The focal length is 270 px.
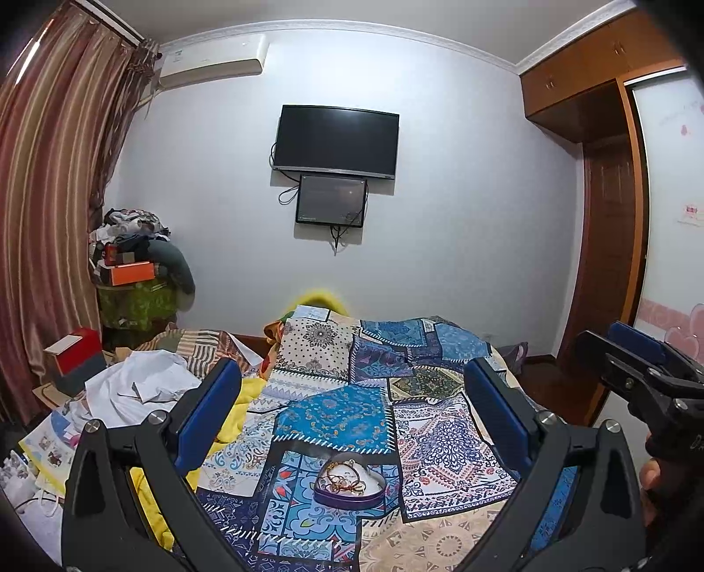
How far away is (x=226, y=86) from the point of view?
137.7 centimetres

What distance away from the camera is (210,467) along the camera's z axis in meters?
0.335

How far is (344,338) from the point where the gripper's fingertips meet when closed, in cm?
75.4

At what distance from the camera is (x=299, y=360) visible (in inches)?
30.49

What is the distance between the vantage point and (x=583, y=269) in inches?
64.63

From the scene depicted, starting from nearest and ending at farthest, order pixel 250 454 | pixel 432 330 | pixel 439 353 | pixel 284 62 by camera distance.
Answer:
pixel 250 454 → pixel 439 353 → pixel 432 330 → pixel 284 62

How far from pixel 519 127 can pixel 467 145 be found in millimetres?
579

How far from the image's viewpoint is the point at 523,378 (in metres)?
1.759

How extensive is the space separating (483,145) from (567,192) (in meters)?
0.949

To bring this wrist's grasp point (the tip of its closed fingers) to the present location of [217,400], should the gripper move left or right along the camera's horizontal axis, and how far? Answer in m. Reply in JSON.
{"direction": "left", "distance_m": 0.054}

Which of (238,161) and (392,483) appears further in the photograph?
(238,161)

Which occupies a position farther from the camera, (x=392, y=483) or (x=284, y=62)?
(x=284, y=62)

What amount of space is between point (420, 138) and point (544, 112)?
1081 millimetres

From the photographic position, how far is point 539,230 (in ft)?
5.670

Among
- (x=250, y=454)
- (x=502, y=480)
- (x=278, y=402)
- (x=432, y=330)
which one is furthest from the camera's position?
(x=432, y=330)

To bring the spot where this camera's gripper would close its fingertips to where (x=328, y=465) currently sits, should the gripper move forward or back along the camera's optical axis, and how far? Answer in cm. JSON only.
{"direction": "forward", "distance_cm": 21.7}

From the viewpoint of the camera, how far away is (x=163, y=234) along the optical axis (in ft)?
4.608

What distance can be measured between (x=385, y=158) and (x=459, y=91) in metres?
0.859

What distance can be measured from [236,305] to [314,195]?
34.70 inches

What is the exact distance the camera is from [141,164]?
56.05 inches

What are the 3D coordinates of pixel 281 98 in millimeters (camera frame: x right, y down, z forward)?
(-470, -1223, 1437)

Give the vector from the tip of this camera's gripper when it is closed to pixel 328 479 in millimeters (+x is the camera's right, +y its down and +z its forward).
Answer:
(-36, 251, 189)

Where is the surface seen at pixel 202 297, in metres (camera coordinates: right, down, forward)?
(-1.041, 0.096, 1.663)

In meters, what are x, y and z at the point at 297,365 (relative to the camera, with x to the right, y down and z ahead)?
(-0.163, 0.241, 0.763)

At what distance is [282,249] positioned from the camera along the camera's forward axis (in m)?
1.645

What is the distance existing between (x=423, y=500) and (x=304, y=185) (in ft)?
5.102

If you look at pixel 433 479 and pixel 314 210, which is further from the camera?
pixel 314 210
